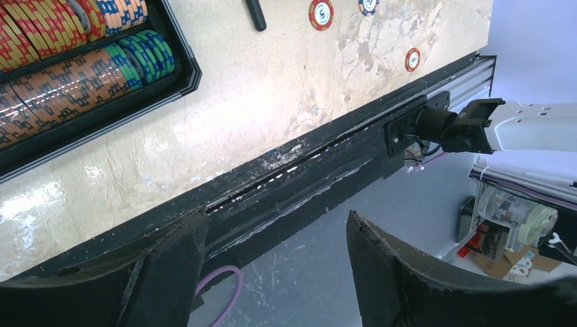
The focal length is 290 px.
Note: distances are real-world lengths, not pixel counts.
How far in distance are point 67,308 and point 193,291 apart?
76 mm

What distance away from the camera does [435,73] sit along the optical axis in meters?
0.580

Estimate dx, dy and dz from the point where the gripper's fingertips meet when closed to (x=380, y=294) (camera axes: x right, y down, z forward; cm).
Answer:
(3.6, 1.6, -5.6)

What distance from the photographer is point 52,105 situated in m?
0.217

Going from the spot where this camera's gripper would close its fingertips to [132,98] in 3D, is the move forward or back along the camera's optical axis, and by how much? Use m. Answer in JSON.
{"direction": "forward", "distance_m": 0.106}

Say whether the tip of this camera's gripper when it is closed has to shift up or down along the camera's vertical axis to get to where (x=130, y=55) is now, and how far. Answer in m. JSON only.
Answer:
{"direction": "up", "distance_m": 0.118}

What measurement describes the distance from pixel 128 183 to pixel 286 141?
20.3 cm

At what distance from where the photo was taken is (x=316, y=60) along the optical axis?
15.76 inches

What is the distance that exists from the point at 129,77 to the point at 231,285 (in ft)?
1.034

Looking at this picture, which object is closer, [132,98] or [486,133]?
[132,98]

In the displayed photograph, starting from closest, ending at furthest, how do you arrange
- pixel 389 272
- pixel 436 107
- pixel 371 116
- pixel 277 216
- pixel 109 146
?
pixel 389 272
pixel 109 146
pixel 277 216
pixel 371 116
pixel 436 107

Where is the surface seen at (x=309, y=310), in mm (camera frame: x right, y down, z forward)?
(31, 280, 563)

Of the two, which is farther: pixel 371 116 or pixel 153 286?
pixel 371 116

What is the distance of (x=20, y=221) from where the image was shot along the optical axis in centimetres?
26.5

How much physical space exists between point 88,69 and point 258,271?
34.5 cm

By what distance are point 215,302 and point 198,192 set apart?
0.574 feet

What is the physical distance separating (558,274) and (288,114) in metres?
3.198

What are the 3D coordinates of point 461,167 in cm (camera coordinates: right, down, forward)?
(44.3, 0.3, 76.4)

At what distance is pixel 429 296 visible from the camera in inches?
2.38

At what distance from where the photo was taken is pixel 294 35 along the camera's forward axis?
36.9 centimetres

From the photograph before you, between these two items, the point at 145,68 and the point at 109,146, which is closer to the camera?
the point at 145,68

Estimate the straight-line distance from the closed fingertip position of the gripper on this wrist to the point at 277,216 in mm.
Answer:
296

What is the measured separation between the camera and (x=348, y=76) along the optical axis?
44.5 centimetres

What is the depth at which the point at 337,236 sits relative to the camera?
540mm

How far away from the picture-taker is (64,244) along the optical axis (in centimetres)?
29.2

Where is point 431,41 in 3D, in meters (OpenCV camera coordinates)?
(0.257, -0.230, 0.538)

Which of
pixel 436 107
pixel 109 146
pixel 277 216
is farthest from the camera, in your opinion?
pixel 436 107
